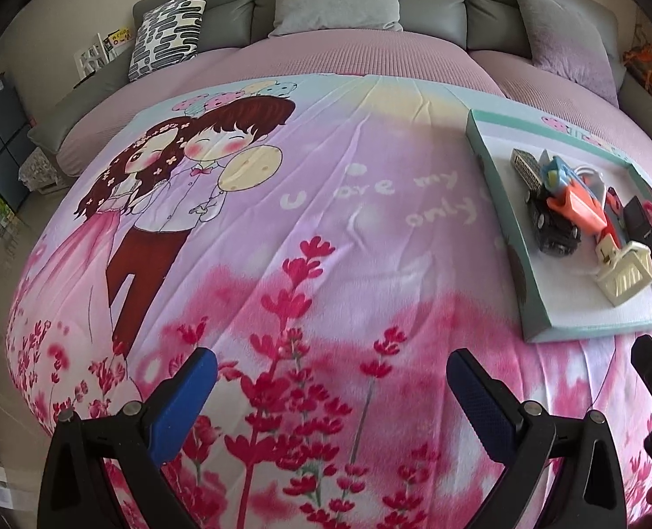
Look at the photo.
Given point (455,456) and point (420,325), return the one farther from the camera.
Point (420,325)
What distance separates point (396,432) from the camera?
4.5 in
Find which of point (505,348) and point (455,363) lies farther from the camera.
Point (505,348)
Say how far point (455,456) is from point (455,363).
2.3 in
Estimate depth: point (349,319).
6.0 in
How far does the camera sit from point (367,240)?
7.1 in
